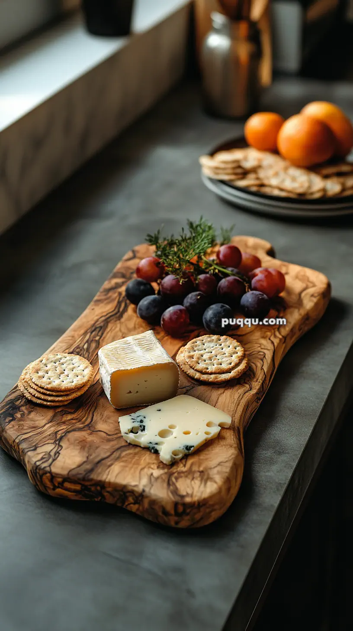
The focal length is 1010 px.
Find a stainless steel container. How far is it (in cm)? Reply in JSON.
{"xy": [231, 67], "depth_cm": 157.7}
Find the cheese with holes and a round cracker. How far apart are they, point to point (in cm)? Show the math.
Cheese with holes: pixel (173, 427), depth ≈ 94.5 cm
Round cracker: pixel (210, 377), depth ≈ 100.8 cm
Gap across the image ≈ 5.6 cm
Depth gap = 100.8 − 94.5 = 6.3 cm
Straight-line distance = √(gap across the image² + depth gap²) = √(5.6² + 6.3²) = 8.4 cm
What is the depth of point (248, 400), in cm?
99.3
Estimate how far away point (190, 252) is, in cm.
111.2
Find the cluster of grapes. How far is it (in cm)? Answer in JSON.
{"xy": [205, 291], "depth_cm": 109.0}
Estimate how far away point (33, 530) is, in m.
0.89
